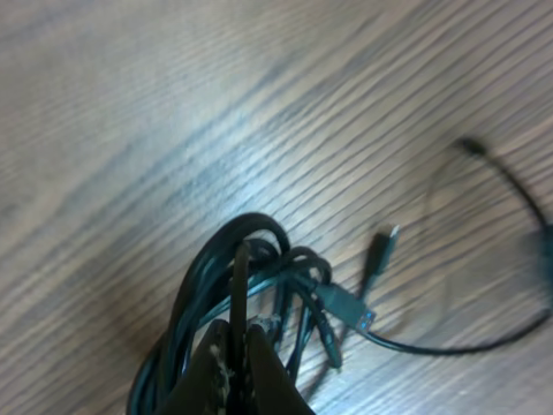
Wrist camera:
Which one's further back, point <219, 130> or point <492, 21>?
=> point <492, 21>
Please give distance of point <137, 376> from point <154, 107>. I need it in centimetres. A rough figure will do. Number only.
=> 15
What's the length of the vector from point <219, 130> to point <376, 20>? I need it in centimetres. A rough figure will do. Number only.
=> 13
